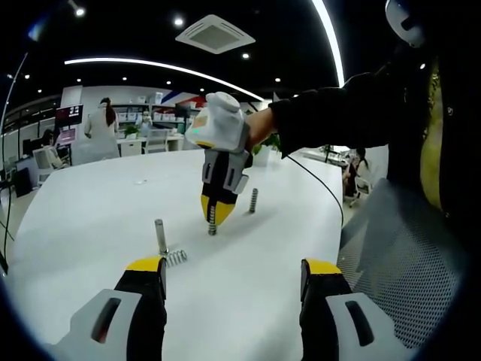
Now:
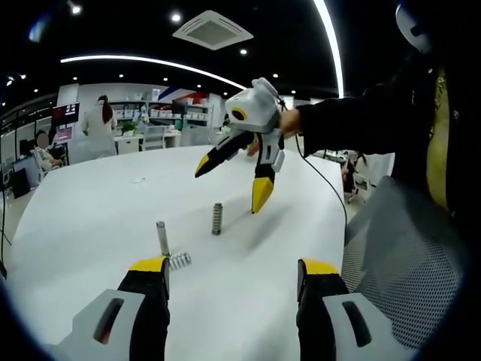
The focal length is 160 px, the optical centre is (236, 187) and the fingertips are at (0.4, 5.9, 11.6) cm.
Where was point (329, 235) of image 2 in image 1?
[326, 237]
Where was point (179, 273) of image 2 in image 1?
[175, 270]
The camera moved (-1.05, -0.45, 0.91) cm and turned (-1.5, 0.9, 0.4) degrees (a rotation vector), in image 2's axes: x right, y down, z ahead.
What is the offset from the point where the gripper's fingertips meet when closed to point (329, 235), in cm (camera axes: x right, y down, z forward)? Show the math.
Same point in image 1: (326, 237)
Lens distortion: too large to triangulate
Depth ~ 28.7 cm
Right of the camera ~ 19.7 cm
Down from the camera ~ 10.3 cm
From the fingertips = (right, down, depth) - fingertips = (19.7, 10.3, 28.7) - (0.4, 5.9, 11.6) = (19.3, 4.4, 17.1) cm
Is that point where the fingertips would close? no
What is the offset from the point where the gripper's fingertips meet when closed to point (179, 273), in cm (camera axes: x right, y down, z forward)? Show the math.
Same point in image 1: (175, 270)
Lens distortion: too large to triangulate
Depth ~ 17.8 cm
Right of the camera ~ -7.6 cm
Down from the camera ~ 11.3 cm
From the fingertips = (right, down, depth) - fingertips = (-7.6, 11.3, 17.8) - (0.4, 5.9, 11.6) = (-8.0, 5.4, 6.2) cm
Is that point where the fingertips would close? no
